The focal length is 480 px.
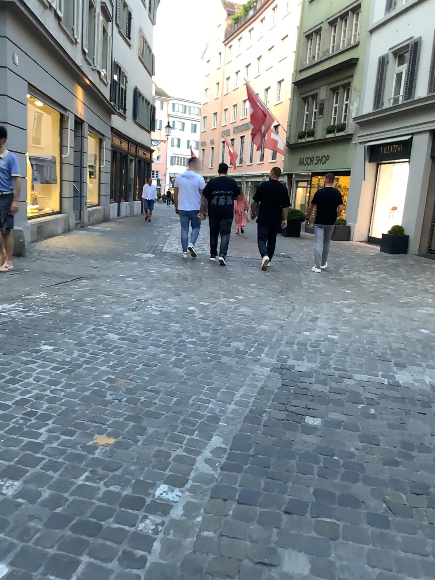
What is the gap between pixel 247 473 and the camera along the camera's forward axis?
87.0 inches

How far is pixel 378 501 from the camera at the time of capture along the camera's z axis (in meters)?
2.05

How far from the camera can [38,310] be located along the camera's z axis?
176 inches

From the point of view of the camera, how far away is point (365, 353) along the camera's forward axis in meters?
4.06

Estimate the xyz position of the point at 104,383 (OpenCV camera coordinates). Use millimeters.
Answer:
(-712, 628, 3049)

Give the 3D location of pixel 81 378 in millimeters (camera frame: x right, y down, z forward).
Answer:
(-864, 606, 3082)

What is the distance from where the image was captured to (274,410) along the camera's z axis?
291 centimetres

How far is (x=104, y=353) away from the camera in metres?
3.56

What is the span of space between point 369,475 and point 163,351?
6.31ft

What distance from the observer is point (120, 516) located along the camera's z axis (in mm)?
1840

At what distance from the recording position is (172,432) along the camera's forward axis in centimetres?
253

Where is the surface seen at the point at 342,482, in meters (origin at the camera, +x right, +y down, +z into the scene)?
(0.56, 0.89, 2.16)

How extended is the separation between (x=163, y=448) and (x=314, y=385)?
1.35 metres

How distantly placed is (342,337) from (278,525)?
281cm

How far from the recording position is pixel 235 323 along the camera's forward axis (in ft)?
15.4

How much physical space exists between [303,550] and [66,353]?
89.9 inches

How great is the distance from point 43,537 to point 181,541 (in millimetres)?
488

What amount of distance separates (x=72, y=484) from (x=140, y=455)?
0.37 m
